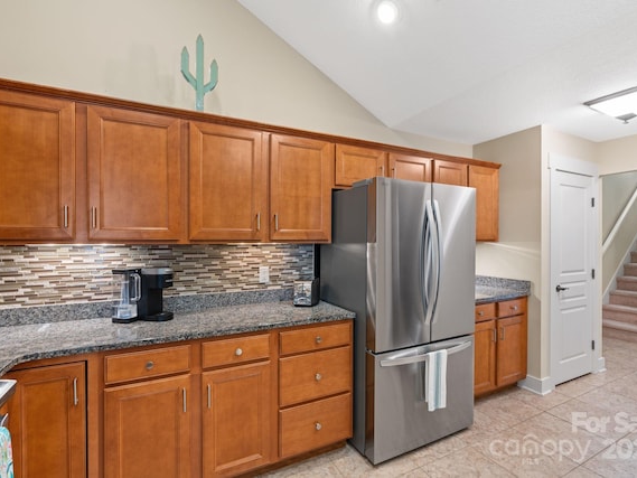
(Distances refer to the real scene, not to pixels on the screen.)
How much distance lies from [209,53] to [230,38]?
8.0 inches

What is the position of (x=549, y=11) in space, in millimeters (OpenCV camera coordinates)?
(1262, -1242, 1809)

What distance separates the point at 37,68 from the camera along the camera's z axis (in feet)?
6.75

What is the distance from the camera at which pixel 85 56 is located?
7.09ft

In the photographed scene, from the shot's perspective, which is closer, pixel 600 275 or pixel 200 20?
pixel 200 20

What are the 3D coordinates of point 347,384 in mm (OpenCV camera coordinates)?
(196, 973, 2255)

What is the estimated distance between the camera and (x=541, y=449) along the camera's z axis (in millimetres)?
2264

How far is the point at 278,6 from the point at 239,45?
0.40 m

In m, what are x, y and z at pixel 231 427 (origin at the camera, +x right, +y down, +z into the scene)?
(-0.49, 1.06, 1.93)

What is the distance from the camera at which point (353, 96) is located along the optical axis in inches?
119

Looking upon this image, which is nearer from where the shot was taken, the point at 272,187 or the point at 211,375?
the point at 211,375

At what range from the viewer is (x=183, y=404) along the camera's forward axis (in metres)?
1.81

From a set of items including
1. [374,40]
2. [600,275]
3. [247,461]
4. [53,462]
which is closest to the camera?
[53,462]

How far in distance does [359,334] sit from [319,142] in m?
1.37

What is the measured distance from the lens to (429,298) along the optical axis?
223cm

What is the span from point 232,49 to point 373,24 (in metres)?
1.06

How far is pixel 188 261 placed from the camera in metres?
2.41

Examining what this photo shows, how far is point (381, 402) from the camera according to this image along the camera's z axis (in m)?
2.13

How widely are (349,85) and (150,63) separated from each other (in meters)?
1.54

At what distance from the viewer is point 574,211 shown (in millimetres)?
3336

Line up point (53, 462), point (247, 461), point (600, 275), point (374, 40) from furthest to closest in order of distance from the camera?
point (600, 275) → point (374, 40) → point (247, 461) → point (53, 462)

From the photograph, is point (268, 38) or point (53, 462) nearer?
point (53, 462)

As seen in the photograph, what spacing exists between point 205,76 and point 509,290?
3.29 metres
